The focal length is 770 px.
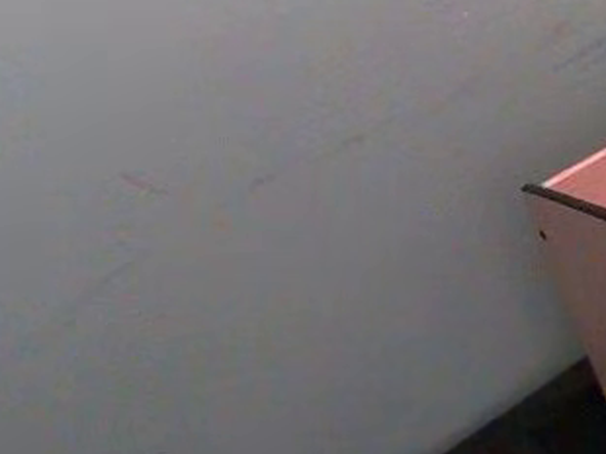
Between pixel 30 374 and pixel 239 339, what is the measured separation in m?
0.11

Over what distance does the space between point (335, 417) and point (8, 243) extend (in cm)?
21.6

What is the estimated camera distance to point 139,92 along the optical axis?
40.6cm

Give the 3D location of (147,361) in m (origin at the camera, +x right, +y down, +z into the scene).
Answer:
(-0.084, 0.072, 0.456)

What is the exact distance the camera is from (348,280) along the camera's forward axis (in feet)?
1.53

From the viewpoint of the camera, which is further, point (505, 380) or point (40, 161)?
point (505, 380)

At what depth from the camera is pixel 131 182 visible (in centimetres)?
42.0

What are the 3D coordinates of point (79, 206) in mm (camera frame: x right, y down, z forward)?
(-113, -12, 418)

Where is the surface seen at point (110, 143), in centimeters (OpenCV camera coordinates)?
(-9.8, -4.4, 41.3)

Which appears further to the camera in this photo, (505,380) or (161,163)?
(505,380)

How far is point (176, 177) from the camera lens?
42.4 cm

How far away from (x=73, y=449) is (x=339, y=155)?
0.22 m

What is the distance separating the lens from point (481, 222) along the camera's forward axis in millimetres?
477

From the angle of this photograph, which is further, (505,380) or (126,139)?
(505,380)

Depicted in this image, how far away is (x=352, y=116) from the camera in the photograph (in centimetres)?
43.3

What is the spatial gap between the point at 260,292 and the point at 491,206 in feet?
0.49

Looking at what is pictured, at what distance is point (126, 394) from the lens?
46.0 centimetres

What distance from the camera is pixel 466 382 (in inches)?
20.37

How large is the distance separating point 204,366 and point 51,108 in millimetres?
166

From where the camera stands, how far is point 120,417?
0.46 m
